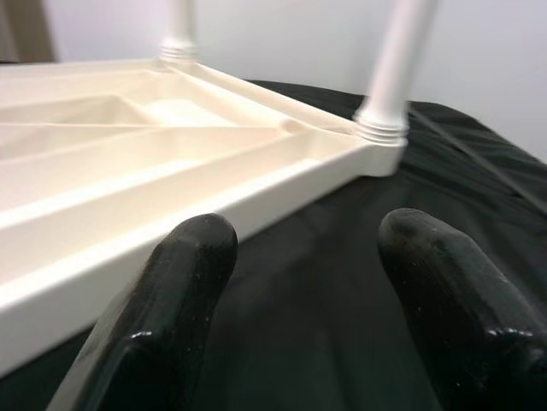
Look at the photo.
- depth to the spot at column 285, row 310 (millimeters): 188
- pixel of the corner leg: column 395, row 68
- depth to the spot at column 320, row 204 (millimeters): 283
